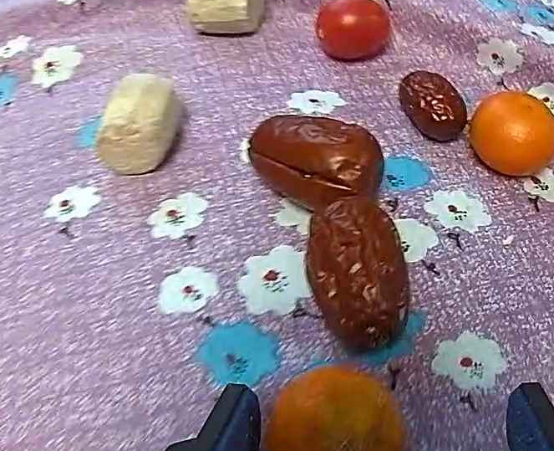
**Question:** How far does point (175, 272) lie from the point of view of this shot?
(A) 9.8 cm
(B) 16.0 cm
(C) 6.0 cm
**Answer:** B

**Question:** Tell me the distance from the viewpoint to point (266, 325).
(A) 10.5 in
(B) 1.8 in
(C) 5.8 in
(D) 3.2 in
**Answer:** C

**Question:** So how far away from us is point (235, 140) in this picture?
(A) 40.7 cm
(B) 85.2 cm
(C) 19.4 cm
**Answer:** C

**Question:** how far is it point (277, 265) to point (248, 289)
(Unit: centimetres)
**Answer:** 1.2 cm

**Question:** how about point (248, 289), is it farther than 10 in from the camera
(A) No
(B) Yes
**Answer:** A

